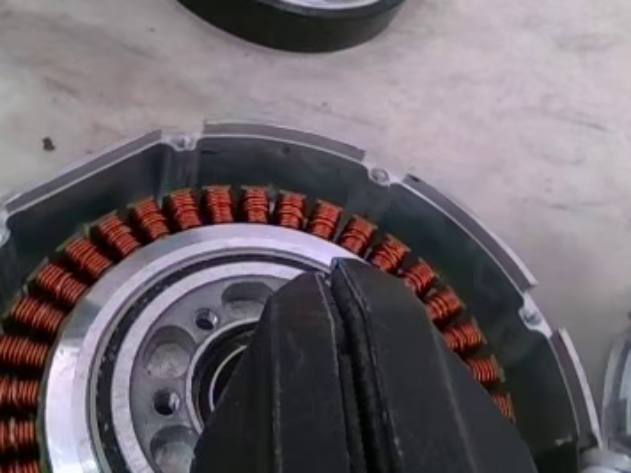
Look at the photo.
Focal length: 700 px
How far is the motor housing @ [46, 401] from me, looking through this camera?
8.7 cm
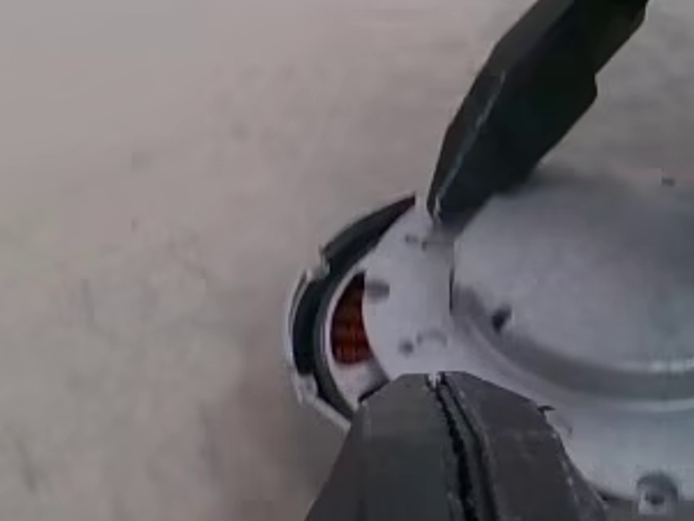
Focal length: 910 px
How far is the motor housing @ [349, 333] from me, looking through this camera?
16.8 cm
